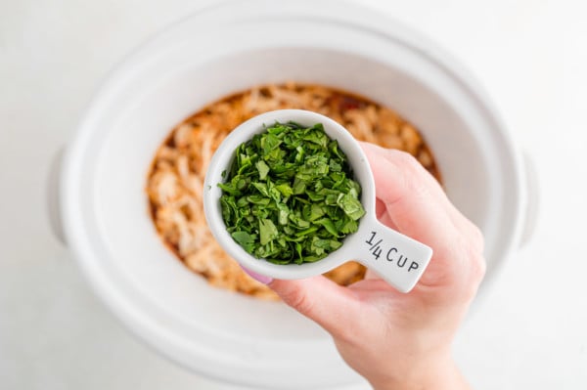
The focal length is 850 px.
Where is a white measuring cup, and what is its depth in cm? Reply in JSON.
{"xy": [354, 246], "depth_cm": 32.9}
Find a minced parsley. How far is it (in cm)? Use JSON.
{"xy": [291, 195], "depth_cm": 33.6}
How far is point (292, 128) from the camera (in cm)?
34.4
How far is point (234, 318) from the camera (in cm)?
48.6
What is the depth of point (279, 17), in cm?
43.9
